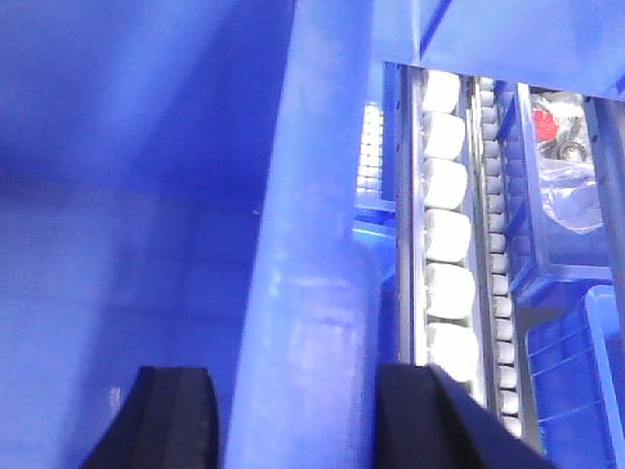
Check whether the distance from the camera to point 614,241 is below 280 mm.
no
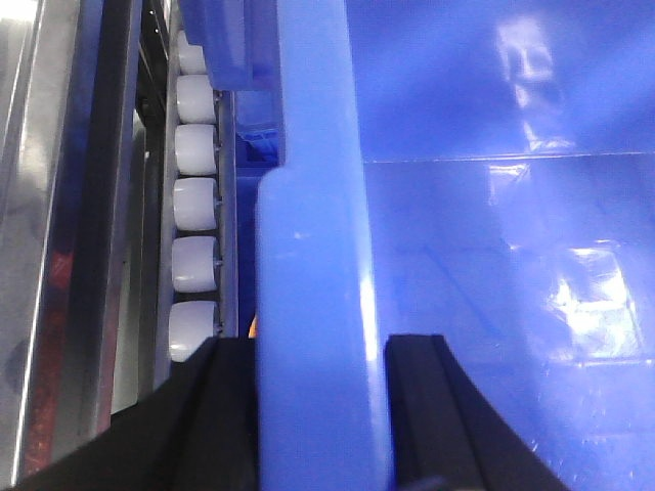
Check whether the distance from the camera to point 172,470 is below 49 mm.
no
